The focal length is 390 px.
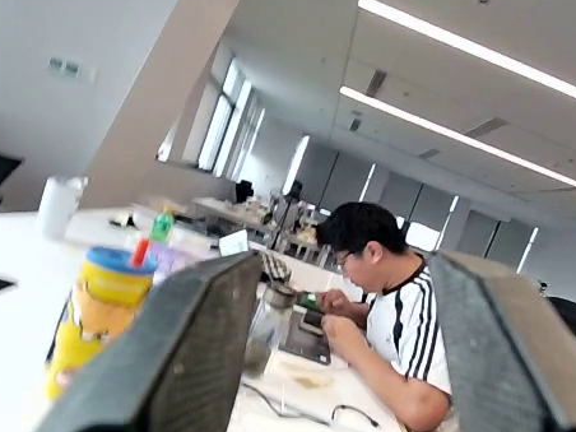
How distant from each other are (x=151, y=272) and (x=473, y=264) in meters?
0.516

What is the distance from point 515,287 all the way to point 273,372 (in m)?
0.802

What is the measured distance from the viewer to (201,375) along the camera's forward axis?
7.0 cm

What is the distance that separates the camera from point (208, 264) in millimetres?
82

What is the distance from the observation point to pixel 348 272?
42.93 inches

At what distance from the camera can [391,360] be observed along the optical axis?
3.131ft

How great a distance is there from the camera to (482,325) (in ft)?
0.211

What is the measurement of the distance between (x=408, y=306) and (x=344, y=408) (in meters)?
0.355

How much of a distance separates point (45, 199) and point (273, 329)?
0.857m

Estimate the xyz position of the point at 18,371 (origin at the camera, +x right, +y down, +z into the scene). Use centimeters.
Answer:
(-37.0, 21.7, 56.8)

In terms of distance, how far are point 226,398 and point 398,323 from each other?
3.267 ft

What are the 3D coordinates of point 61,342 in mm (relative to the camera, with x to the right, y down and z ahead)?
(-288, 164, 525)

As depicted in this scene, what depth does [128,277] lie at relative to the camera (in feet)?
1.688

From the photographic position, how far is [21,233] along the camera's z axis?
1187 millimetres

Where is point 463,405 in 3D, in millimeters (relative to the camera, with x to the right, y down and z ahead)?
(36, 39, 73)

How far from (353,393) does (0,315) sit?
67.6 cm

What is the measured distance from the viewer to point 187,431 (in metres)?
0.065

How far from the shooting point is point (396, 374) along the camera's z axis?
2.800 ft
